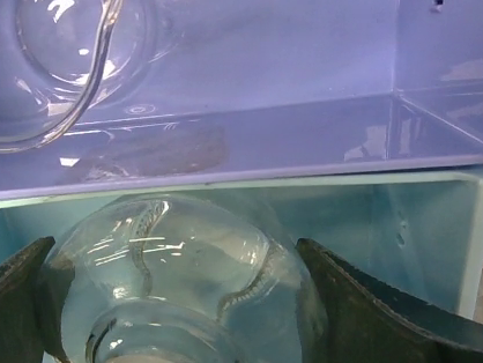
> What lateral correction lines the TCP up with the blue divided bin at (366, 42)?
right: 66 mm
> By how much should the gripper move forward to bring its tips level with the blue divided bin at (366, 42)?
60 mm
